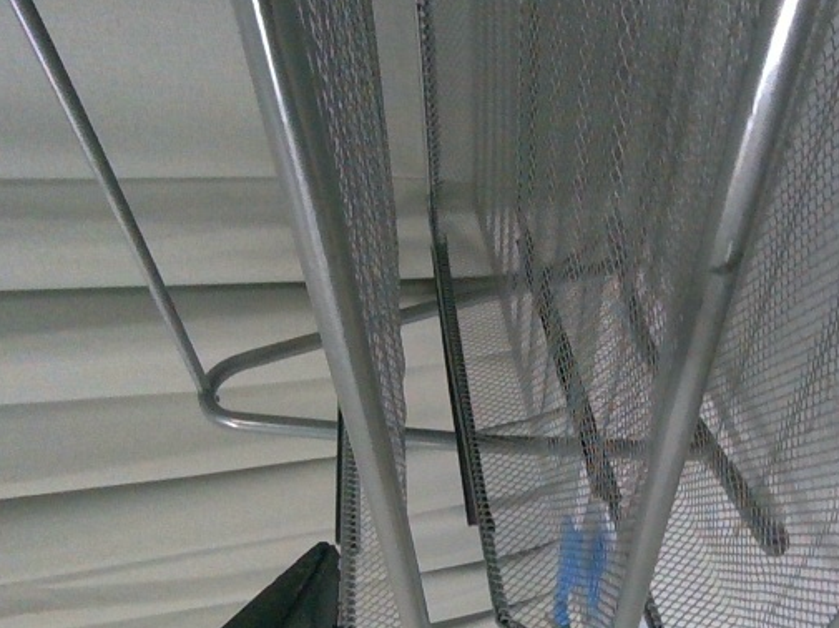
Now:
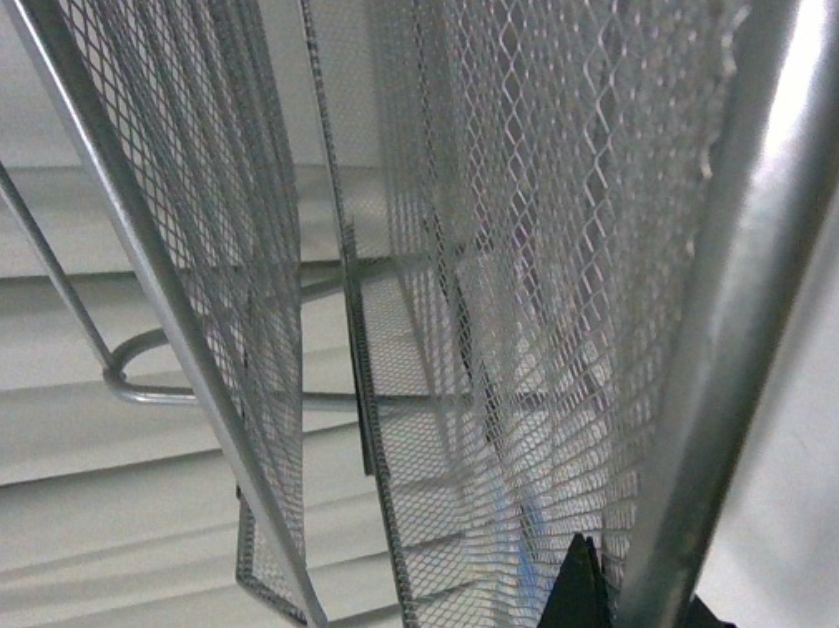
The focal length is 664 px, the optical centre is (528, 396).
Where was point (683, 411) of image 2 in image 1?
moved
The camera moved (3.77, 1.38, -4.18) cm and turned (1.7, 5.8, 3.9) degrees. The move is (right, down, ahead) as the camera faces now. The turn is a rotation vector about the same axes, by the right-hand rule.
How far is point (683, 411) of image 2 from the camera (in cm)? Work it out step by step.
Match in image 1: it moved, so can't triangulate
Depth ≈ 6.3 cm
